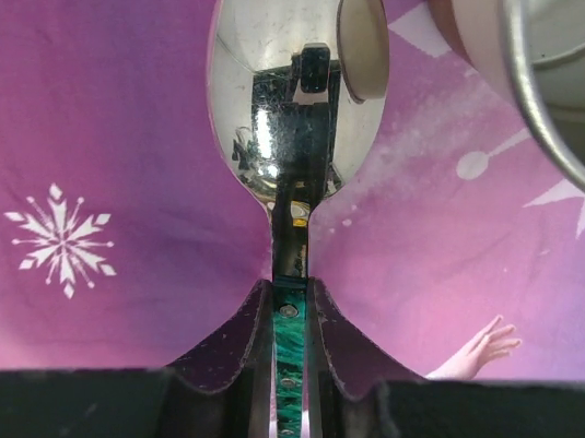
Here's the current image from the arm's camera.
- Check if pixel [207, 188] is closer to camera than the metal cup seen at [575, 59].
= No.
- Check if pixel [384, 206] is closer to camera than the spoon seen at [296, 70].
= No.
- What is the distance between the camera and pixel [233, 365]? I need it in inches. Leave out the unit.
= 3.0
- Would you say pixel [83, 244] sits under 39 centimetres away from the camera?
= Yes.
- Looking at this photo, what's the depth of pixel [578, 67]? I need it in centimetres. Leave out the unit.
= 12.2
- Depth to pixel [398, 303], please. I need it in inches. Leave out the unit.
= 6.7
